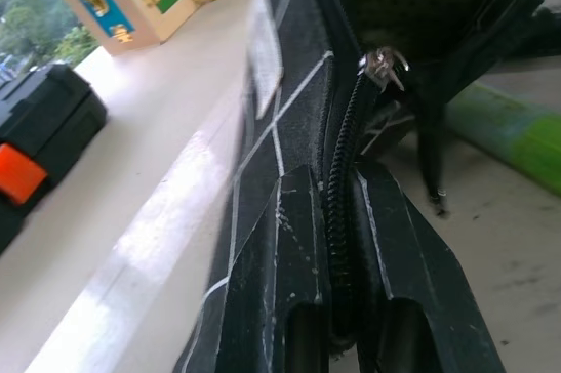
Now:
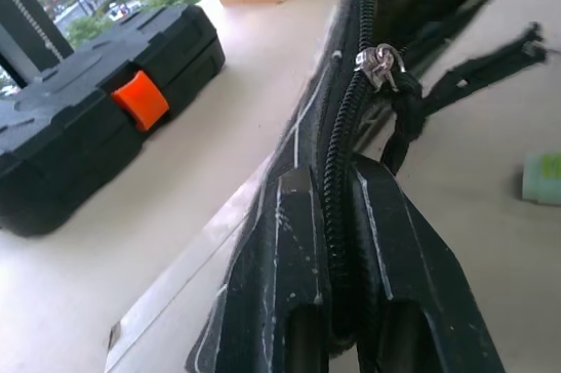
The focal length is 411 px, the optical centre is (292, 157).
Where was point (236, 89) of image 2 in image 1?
[116, 140]
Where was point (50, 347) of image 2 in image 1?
out of view
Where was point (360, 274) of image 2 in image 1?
on the gripper
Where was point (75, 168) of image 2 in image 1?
out of view
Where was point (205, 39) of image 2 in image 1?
[77, 96]
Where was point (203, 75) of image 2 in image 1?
[83, 132]
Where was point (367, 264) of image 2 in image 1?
on the gripper
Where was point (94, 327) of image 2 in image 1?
out of view
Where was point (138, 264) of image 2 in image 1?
[3, 351]
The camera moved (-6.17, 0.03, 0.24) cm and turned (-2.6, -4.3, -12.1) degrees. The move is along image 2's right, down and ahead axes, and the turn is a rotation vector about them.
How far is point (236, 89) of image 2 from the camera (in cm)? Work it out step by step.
Match in image 1: (116, 140)
Lens distortion: small
Corrected for the turn = (116, 140) rotated by (2.6, 4.3, 12.1) degrees = (160, 90)
Disparity in x = 160 - 236 = -76 px
Pixels from centre = 160 - 292 = -132 px
Depth = (focal length · move right - pixels from centre · move ahead) / disparity = (411 · (-6.17) - (-132) · 0.24) / (-76) = (-2535.87 - (-31.68)) / (-76) = -2504.19 / (-76) = 32.9 cm
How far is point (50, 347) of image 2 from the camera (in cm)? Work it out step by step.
Match in image 1: out of view, so can't triangulate
Estimated depth ≈ 18.4 cm
